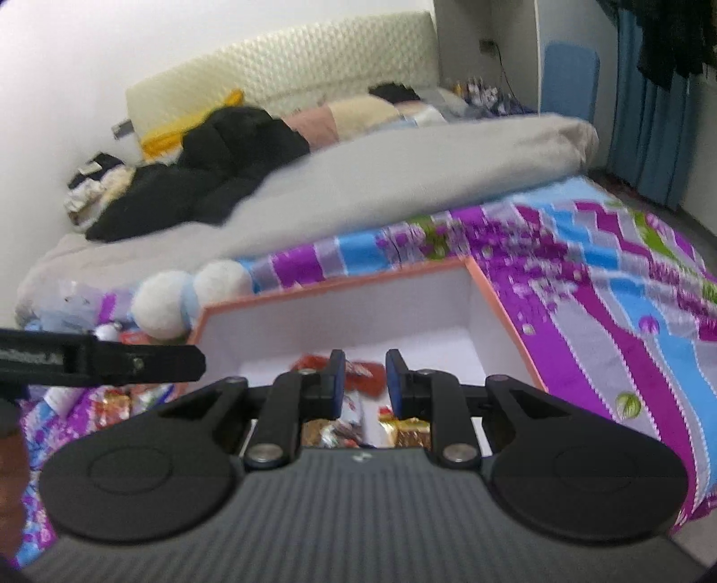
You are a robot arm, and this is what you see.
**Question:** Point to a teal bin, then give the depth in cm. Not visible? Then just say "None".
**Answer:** None

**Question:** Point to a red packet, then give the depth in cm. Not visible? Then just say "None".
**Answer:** (368, 376), 37 centimeters

